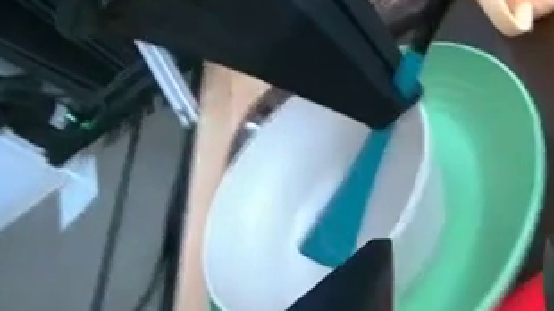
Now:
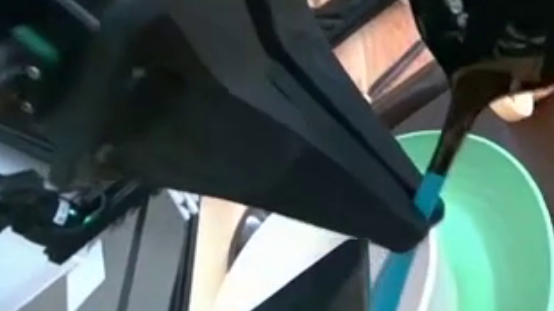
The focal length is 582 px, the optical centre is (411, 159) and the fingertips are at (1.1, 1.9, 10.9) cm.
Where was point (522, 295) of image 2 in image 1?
[507, 193]
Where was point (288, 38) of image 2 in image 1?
out of view
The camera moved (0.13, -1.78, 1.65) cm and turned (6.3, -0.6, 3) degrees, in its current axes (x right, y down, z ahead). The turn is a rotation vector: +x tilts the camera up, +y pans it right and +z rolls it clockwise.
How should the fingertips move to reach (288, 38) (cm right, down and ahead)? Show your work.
Same point in image 1: out of view, so can't triangulate
Depth ≈ 12.5 cm
Right of the camera = (x - centre x) · depth / focal length = (288 - 411) · 12.5 / 582 = -2.6 cm
Down from the camera = (y - centre y) · depth / focal length = (38 - 159) · 12.5 / 582 = -2.6 cm
From the fingertips = (right, down, depth) - fingertips = (-2.6, -2.6, 12.5) - (1.1, 1.9, 10.9) = (-3.7, -4.5, 1.6) cm
If I closed now, would that point be between the fingertips? no
